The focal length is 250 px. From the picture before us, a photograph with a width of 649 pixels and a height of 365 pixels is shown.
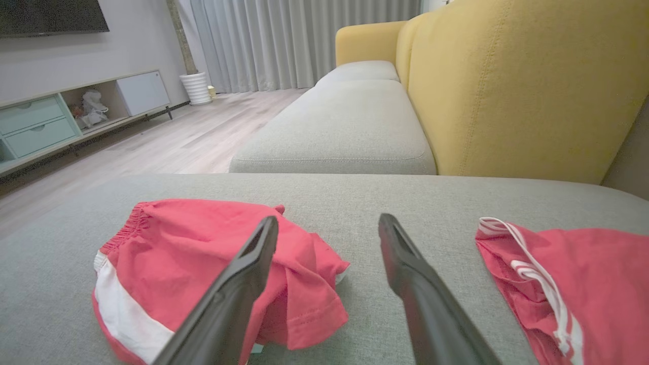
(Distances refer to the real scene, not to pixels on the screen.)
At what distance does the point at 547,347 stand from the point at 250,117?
8.702 feet

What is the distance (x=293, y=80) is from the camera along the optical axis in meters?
3.68

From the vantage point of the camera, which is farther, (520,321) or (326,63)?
(326,63)

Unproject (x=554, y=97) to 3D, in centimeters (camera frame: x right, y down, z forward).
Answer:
(39.4, -18.1, 41.1)

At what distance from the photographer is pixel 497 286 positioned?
0.23 m

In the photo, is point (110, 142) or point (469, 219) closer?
point (469, 219)

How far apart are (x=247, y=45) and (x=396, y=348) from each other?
13.942ft

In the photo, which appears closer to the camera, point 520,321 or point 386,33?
point 520,321

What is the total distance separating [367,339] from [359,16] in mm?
3855

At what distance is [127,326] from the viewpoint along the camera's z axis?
203 mm

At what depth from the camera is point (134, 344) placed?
19.5 cm

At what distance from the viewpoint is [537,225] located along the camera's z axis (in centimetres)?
29.6

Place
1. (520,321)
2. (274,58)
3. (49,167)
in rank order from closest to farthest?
1. (520,321)
2. (49,167)
3. (274,58)

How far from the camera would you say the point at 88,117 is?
2.00m

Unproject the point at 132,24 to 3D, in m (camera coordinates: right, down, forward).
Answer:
(-2.024, -1.881, 2.520)

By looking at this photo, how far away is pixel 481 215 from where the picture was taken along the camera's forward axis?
31.9cm

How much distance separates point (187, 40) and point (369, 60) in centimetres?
227.9

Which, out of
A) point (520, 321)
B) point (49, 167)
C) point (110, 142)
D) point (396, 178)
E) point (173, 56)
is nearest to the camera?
point (520, 321)

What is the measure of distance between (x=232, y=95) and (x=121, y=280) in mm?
4078

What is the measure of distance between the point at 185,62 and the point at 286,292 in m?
3.85

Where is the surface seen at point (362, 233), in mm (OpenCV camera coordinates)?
(45, 38, 302)

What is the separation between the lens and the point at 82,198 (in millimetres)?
490

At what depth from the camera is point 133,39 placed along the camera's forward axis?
8.309 feet
